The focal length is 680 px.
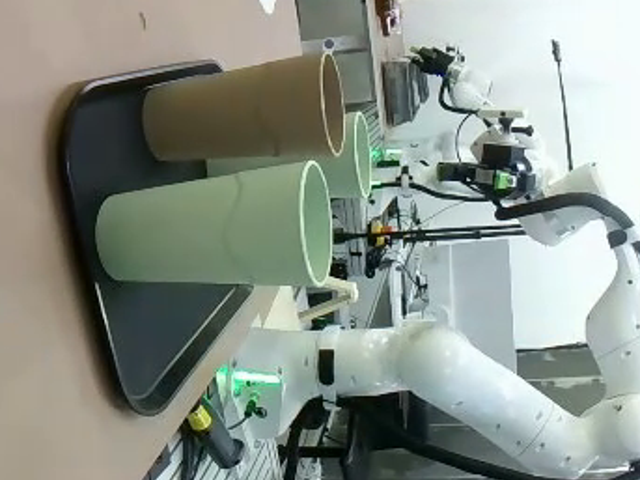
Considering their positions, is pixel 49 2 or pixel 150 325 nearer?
pixel 49 2

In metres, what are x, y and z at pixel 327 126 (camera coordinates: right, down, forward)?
(0.006, -0.089, 0.524)

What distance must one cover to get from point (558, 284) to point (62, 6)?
349.3cm

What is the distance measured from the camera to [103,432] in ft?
1.518

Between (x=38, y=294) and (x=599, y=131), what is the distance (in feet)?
10.988

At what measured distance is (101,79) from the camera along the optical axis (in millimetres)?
467

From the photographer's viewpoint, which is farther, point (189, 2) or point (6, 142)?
point (189, 2)

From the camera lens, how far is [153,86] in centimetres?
54.7

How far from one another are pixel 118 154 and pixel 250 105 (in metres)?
0.108

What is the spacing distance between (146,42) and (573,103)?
3079 millimetres

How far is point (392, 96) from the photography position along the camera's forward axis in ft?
7.717

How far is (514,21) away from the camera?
314.6 cm

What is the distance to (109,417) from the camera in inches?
18.54

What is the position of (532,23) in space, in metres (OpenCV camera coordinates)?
(1.046, -1.083, 3.136)

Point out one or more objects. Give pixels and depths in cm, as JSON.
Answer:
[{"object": "tray", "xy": [124, 346], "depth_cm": 51.2}, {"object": "cups", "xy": [213, 225], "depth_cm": 43.0}]

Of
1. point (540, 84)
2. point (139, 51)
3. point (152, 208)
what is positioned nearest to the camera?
point (152, 208)

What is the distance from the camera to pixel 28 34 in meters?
0.411

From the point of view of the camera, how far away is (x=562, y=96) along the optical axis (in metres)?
3.239
